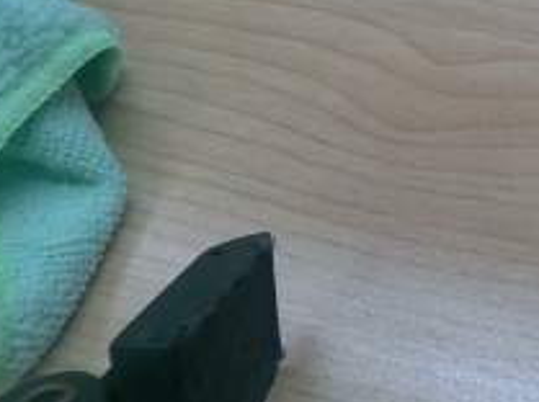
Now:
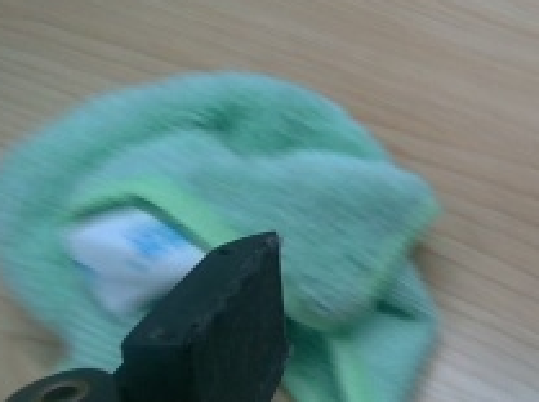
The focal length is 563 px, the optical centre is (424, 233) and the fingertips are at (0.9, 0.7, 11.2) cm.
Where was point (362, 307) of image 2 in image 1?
out of view
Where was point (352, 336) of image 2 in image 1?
out of view
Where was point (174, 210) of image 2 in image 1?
out of view
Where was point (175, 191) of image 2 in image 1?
out of view
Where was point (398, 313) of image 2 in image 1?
[61, 176]
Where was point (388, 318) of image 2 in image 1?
[45, 183]
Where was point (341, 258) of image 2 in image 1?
out of view
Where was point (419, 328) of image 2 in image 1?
[97, 193]
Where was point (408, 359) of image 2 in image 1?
[84, 233]
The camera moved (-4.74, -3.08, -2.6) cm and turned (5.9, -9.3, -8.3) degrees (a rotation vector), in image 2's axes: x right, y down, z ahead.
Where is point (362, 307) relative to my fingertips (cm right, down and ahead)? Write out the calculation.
Match in image 1: out of view, so can't triangulate
Depth ≈ 14.3 cm
Right of the camera = (x - centre x) * depth / focal length = (362 - 424) * 14.3 / 563 = -1.6 cm
Down from the camera = (y - centre y) * depth / focal length = (307 - 233) * 14.3 / 563 = 1.9 cm
Offset = (right, down, depth) - fingertips = (-1.6, 1.9, 14.3) - (0.9, 0.7, 11.2) = (-2.5, 1.2, 3.1) cm
Would the fingertips close on that exact spot? no
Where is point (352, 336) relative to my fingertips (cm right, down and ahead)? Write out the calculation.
Match in image 1: out of view, so can't triangulate
Depth ≈ 14.8 cm
Right of the camera = (x - centre x) * depth / focal length = (352 - 424) * 14.8 / 563 = -1.9 cm
Down from the camera = (y - centre y) * depth / focal length = (336 - 233) * 14.8 / 563 = 2.7 cm
Offset = (right, down, depth) - fingertips = (-1.9, 2.7, 14.8) - (0.9, 0.7, 11.2) = (-2.8, 2.0, 3.6) cm
Would the fingertips close on that exact spot? no
